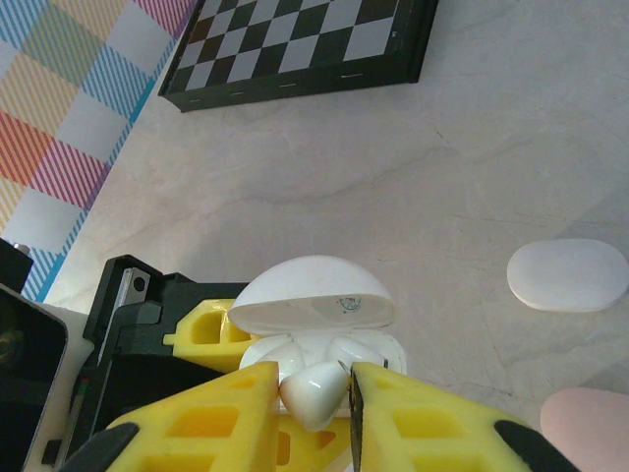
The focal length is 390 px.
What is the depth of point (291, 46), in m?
0.402
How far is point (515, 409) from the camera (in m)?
0.230
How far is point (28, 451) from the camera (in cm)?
9.7
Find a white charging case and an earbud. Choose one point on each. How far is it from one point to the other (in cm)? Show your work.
White charging case: pixel (309, 300), depth: about 9.9 cm
Earbud: pixel (313, 392), depth: about 9.0 cm
Gap in the image plane: about 2.0 cm
Depth gap = 9.9 - 9.0 = 0.9 cm
Distance = sqrt(gap in the image plane^2 + depth gap^2) = sqrt(2.0^2 + 0.9^2) = 2.2 cm
